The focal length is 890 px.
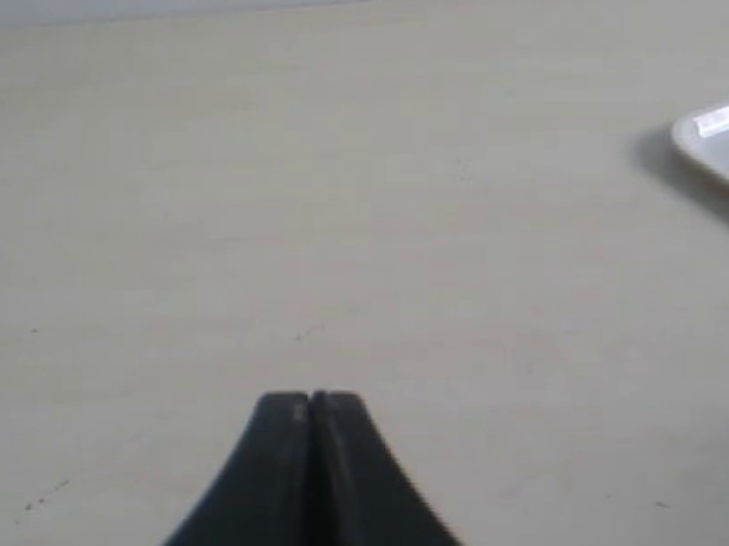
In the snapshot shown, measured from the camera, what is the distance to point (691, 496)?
0.32 metres

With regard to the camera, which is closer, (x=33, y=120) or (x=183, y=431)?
(x=183, y=431)

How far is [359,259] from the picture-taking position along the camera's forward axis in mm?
421

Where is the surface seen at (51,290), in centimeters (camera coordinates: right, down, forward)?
(-14.7, 0.8, 41.3)

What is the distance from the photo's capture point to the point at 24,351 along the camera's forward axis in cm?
38.2

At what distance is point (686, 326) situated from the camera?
1.240 feet

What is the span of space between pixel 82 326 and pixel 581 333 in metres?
0.22

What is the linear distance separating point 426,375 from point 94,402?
5.27 inches

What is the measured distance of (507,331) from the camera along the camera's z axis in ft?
1.25

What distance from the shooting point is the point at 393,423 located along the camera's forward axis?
1.127ft

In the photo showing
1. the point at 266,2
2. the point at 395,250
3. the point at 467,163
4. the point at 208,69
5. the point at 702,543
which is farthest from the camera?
the point at 266,2

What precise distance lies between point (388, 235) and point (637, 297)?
117 millimetres

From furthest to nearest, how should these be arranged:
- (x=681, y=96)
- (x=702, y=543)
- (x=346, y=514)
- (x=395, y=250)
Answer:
(x=681, y=96), (x=395, y=250), (x=702, y=543), (x=346, y=514)

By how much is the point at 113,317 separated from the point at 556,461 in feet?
0.65

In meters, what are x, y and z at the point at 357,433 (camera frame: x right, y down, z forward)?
(-0.001, 0.018, 0.104)

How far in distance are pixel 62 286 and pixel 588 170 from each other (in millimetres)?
271

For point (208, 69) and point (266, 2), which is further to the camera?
point (266, 2)

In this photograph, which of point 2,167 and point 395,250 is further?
point 2,167

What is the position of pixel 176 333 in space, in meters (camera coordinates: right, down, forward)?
(-0.082, 0.026, 0.387)

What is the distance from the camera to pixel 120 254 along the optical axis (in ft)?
1.42

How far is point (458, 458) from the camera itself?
0.33 meters

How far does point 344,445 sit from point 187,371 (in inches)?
10.97

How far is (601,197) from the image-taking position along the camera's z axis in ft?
1.48
